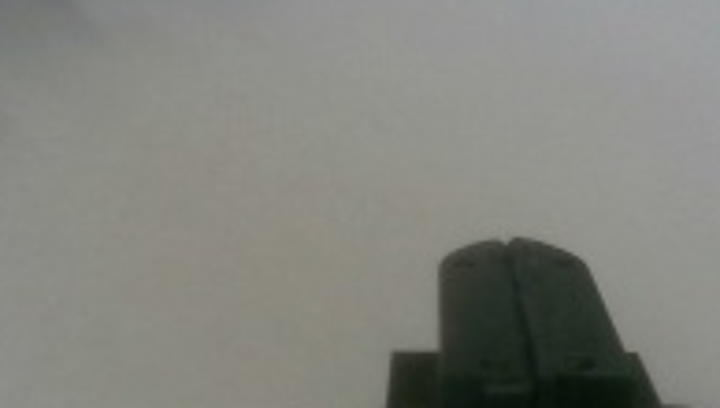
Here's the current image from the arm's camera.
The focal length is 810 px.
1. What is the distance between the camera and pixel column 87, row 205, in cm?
about 22.5 cm
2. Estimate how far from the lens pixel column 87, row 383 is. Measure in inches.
about 7.2 in
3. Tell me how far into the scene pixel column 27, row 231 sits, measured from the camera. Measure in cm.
about 21.7 cm
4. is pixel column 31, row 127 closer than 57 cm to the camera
yes
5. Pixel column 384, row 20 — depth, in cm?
about 29.2 cm
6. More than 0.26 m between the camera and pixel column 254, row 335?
no
